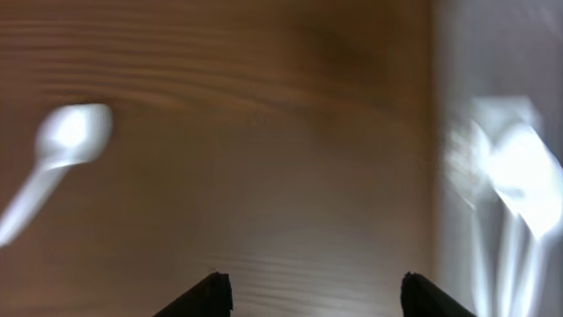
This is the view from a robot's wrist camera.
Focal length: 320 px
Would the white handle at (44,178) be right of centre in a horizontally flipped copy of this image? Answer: Yes
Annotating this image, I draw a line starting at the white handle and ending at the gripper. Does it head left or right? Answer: Right
